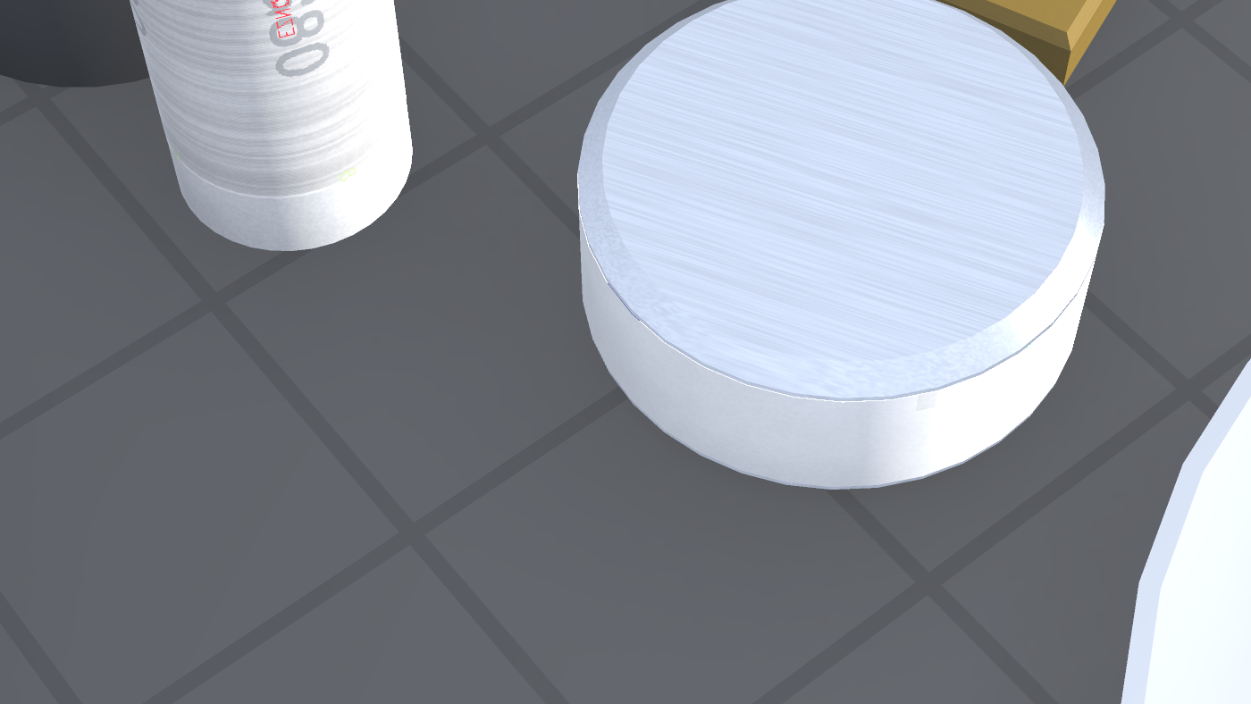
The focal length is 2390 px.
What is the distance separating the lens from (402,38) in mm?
445

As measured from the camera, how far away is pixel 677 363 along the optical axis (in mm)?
372

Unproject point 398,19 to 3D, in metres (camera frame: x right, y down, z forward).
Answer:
(-0.042, -0.062, 0.448)

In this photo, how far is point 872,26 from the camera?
39.9 centimetres

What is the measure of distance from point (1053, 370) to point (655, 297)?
6.9 cm

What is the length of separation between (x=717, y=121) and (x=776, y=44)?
0.019 metres

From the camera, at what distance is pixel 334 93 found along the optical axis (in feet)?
1.276

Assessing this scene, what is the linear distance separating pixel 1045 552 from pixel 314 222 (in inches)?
5.34

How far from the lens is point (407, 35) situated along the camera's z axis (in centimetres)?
44.6

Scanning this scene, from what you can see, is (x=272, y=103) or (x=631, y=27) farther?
(x=631, y=27)

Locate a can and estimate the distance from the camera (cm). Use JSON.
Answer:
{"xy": [836, 236], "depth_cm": 37.5}

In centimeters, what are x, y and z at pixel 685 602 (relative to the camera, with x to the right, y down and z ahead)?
(1.0, 4.0, 37.8)

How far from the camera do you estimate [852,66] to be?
0.394m

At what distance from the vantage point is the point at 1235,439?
0.344 m

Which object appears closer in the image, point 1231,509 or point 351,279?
point 1231,509

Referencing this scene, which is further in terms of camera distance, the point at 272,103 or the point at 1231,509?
the point at 272,103

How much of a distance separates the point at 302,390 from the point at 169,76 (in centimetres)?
5.7

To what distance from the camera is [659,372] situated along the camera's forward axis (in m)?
0.378
